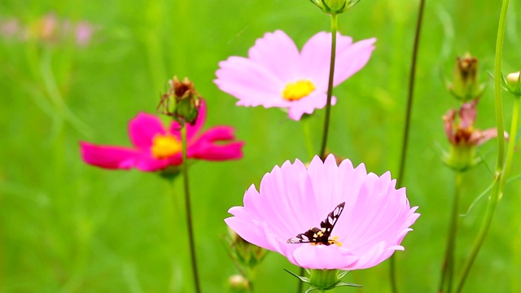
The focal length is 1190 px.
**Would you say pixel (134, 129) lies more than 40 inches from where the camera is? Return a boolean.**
false

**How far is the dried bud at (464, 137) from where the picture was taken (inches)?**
17.6 inches

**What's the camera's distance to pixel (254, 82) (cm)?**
46.8 centimetres

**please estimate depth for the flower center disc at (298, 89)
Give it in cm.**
46.8 centimetres

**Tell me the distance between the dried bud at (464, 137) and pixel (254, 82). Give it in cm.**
8.4 centimetres

